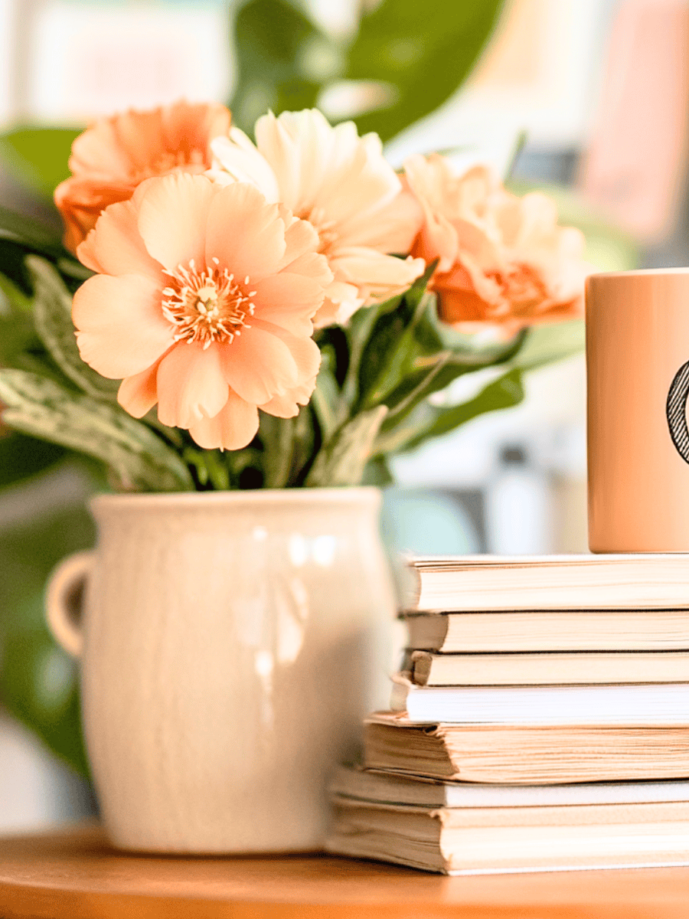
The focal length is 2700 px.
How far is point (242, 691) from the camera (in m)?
0.94
